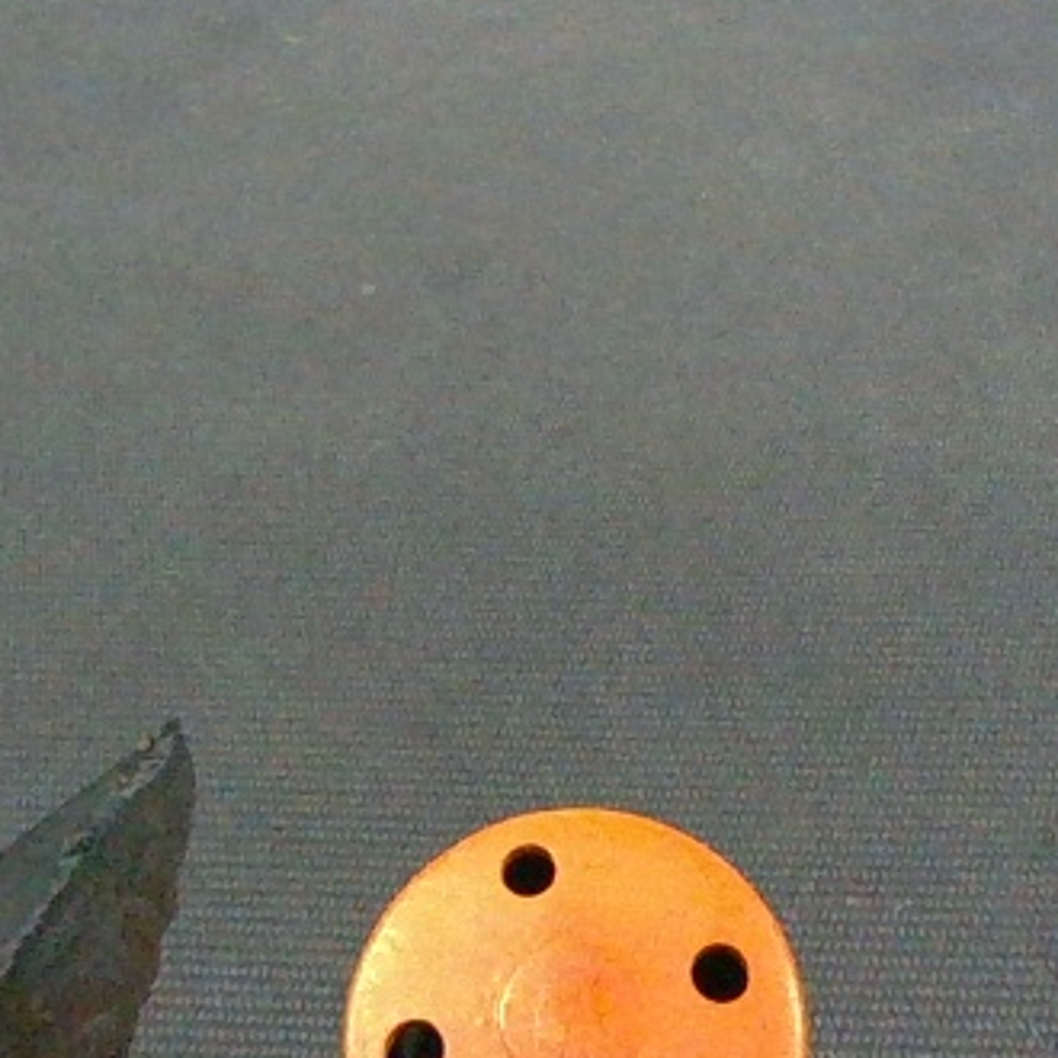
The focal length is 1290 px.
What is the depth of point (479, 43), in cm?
44.7
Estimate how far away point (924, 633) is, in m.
0.254
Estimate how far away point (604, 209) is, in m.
0.368
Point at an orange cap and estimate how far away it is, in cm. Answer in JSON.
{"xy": [578, 1027], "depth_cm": 12.1}
